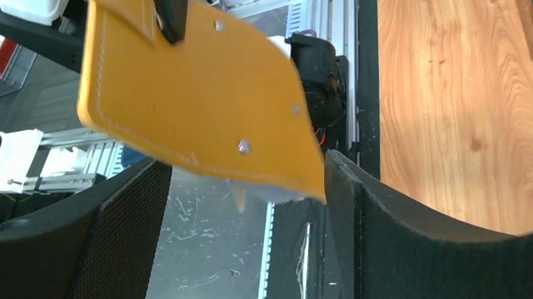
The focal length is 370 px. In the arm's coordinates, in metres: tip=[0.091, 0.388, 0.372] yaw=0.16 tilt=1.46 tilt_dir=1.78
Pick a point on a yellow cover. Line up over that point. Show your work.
Yellow cover: pixel (199, 97)
Spot straight below the gripper: (261, 169)
Error right in the image ≈ -0.012 m
Error up in the image ≈ 0.020 m
Image right, in the arm's axes = (cos(yaw), sin(yaw)) = (cos(0.16), sin(0.16)) = (0.987, 0.159)
Image up, in the arm's axes = (-sin(yaw), cos(yaw)) = (-0.159, 0.987)
Move = error right · image right + error up · image up = -0.012 · (0.987, 0.159) + 0.020 · (-0.159, 0.987) = (-0.015, 0.018) m
New position = tip + move = (0.091, 0.388) + (-0.015, 0.018) = (0.076, 0.406) m
Length of the move = √((-0.015)² + 0.018²) = 0.023 m
Lined up already (within 0.02 m)? 0.023 ≥ 0.02, so no
